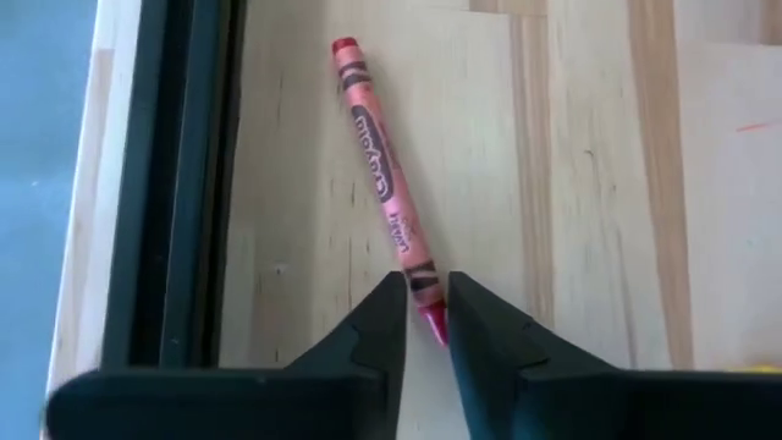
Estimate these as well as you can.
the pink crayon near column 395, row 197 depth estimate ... 106mm
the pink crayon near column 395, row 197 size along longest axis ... 90mm
